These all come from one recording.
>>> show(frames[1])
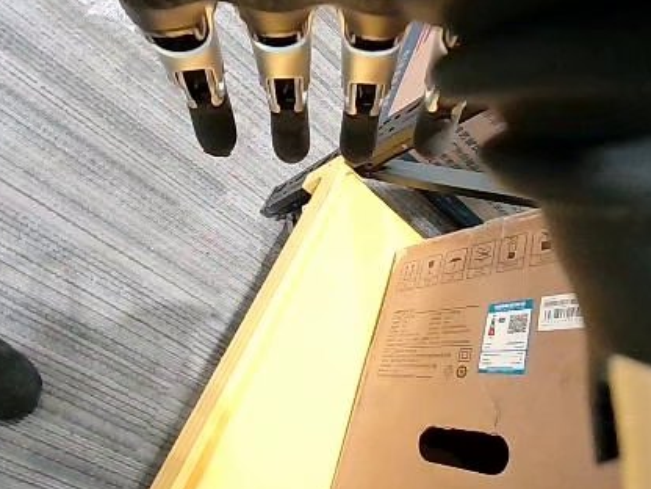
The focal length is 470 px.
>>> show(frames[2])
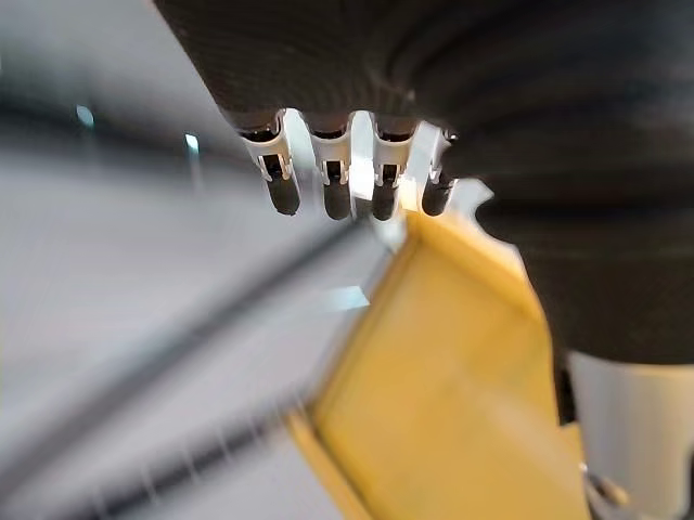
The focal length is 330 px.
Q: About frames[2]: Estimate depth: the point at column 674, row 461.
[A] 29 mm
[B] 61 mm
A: B
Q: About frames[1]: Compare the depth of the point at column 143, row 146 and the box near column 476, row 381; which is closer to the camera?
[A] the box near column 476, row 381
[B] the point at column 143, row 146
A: A
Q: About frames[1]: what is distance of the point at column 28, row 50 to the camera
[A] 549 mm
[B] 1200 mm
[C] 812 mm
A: A
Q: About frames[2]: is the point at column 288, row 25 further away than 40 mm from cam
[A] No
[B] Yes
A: B
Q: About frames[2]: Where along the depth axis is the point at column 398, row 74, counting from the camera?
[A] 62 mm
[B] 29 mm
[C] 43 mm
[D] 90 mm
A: A
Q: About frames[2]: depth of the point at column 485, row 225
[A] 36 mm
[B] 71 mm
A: B
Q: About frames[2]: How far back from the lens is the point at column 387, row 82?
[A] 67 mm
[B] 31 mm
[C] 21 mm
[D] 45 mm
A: A
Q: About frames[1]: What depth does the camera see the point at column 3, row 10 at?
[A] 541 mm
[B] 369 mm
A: A
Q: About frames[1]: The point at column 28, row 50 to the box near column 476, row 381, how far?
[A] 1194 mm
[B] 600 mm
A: B
